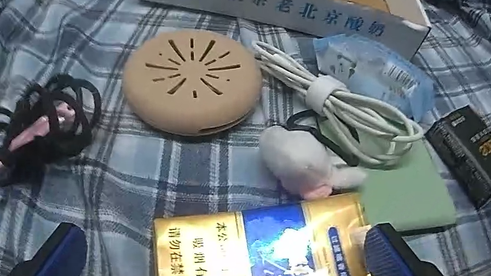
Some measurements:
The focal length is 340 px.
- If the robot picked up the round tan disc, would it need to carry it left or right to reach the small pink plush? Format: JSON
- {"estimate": "right"}
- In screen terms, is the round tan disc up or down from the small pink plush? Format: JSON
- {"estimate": "up"}
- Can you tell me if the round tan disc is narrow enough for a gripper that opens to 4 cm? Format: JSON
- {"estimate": false}
